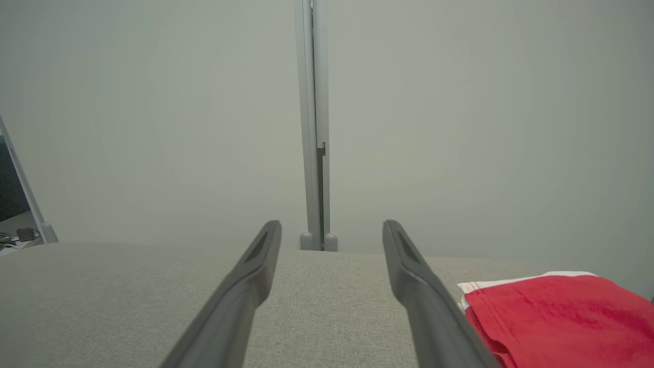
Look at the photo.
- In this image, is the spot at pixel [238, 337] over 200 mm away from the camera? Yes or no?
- no
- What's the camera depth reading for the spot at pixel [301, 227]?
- about 766 mm
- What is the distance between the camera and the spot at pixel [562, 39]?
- about 510 mm
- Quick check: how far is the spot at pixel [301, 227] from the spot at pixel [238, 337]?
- about 701 mm
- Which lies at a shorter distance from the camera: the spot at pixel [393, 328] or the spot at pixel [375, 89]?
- the spot at pixel [393, 328]
